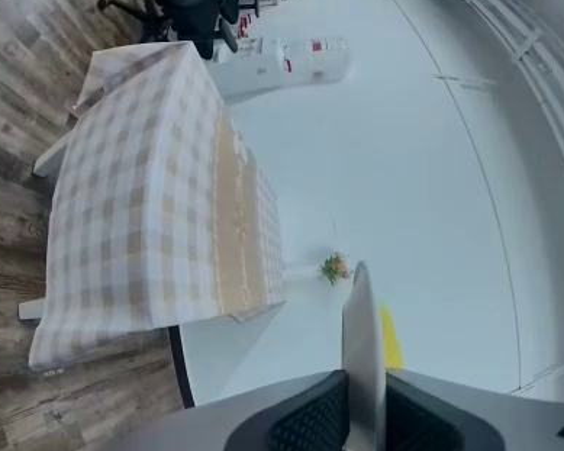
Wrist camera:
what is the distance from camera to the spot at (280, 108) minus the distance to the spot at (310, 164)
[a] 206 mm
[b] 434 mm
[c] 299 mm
a
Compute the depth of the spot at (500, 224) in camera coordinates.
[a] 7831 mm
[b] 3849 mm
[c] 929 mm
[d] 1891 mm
c
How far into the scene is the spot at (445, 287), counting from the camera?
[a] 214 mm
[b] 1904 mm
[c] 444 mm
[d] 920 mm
d
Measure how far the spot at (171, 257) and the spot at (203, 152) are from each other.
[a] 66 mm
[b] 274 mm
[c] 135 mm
b
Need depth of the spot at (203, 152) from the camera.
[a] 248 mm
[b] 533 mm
b
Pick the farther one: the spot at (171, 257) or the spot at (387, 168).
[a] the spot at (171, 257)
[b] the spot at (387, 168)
b
